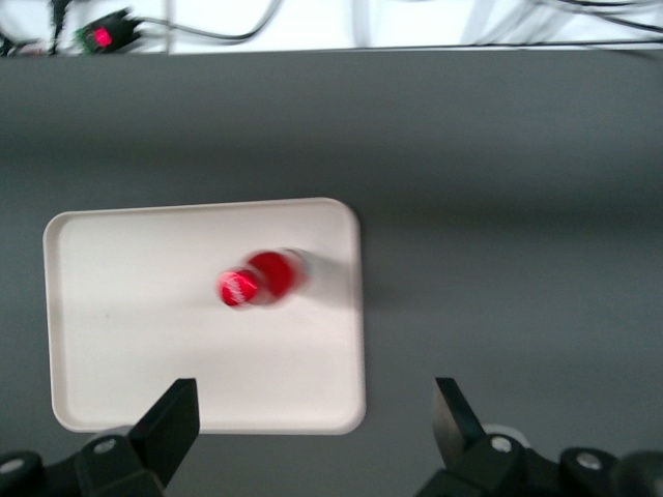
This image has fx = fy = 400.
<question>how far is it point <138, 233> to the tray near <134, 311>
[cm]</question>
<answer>Somewhere around 9.4 centimeters.</answer>
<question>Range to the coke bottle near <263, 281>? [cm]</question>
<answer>The depth is 35.7 centimeters.</answer>
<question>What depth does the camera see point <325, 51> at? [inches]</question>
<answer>That's 18.0 inches.</answer>
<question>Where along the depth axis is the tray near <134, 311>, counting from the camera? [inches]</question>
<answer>About 18.8 inches.</answer>
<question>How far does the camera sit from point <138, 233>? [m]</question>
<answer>0.476 meters.</answer>
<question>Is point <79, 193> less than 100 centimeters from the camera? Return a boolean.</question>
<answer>true</answer>
